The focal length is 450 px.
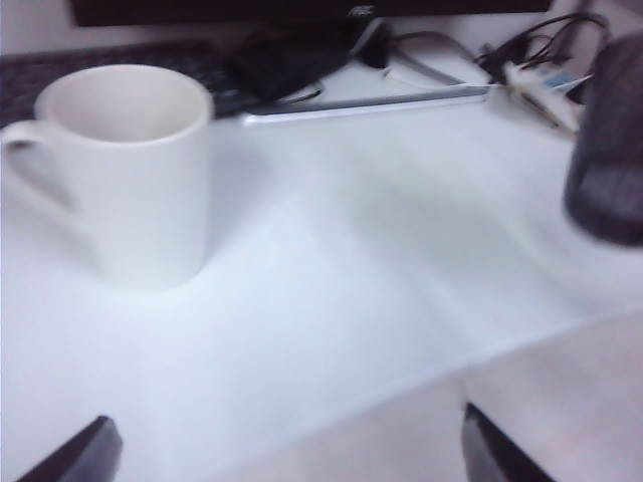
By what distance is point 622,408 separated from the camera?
0.30 m

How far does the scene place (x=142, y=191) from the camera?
24.4cm

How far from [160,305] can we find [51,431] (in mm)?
92

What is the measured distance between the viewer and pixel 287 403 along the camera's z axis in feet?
0.89

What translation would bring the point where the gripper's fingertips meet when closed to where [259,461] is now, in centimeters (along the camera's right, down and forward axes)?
(-2.9, 8.0, 15.2)

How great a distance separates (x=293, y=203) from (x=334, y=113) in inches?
6.01

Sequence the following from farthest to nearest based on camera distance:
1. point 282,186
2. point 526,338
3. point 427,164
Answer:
point 427,164, point 282,186, point 526,338

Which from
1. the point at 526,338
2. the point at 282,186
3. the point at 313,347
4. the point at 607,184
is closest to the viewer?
the point at 607,184

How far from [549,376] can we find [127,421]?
26.7cm

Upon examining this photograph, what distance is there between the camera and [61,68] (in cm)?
42.8

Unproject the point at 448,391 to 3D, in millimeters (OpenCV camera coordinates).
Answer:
(76, 95, 292)

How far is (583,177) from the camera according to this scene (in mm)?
263

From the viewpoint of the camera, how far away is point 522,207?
439 mm

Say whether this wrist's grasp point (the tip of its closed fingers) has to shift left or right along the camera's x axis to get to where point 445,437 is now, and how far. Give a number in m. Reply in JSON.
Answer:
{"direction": "right", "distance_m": 0.078}

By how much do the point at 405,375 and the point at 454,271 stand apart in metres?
0.11

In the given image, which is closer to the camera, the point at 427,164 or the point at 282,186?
the point at 282,186

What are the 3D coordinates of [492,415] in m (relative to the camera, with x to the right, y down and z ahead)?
(0.101, 0.108, 0.286)

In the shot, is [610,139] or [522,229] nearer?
[610,139]

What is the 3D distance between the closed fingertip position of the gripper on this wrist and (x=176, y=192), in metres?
0.19

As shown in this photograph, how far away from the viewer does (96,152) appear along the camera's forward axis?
224 mm

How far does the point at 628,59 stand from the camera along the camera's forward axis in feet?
0.74

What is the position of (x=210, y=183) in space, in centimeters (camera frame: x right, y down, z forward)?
(-10.4, -5.1, 39.8)

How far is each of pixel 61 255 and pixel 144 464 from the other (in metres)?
0.16

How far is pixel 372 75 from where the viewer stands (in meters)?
0.58

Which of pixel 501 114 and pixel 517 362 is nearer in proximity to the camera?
pixel 517 362

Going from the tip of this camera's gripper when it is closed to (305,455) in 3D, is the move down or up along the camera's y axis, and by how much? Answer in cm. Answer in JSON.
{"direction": "down", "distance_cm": 8.0}

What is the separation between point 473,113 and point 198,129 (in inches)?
15.96
